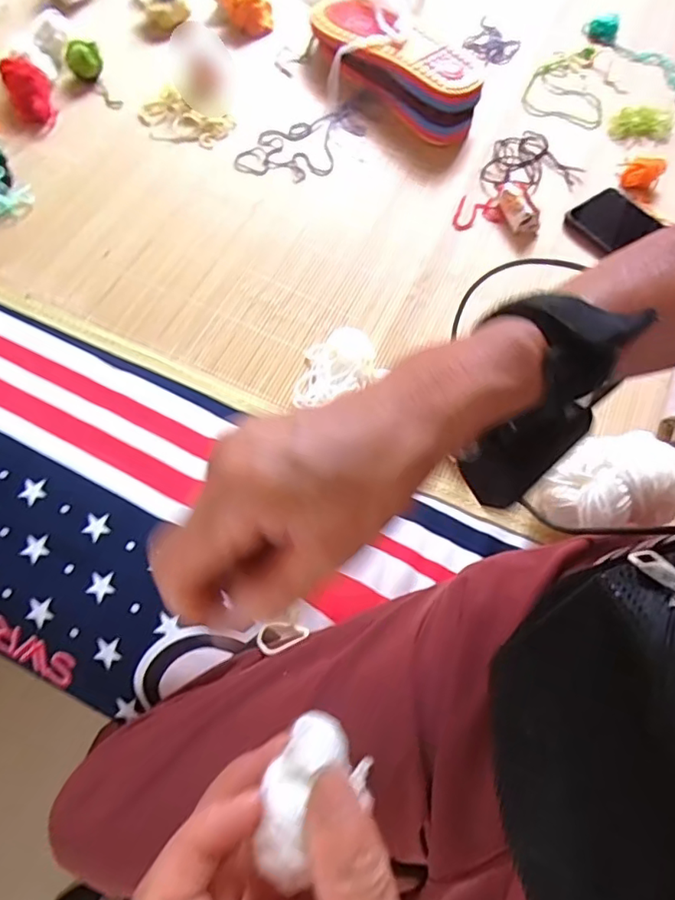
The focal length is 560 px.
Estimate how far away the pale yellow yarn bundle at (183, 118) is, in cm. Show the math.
Endpoints: (145, 103), (221, 140)
Physical size ≈ 9.9 cm
Apparent size = √((221 - 145)² + (140 - 103)²) = 85 px
Distance from the camera = focal length × physical size / apparent size = 560 × 9.9 / 85 = 65.2 cm
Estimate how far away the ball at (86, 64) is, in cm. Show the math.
Endpoints: (84, 39), (84, 83)
Physical size ≈ 5.3 cm
Apparent size = 83 - 39 = 44 px
Distance from the camera = focal length × physical size / apparent size = 560 × 5.3 / 44 = 67.5 cm
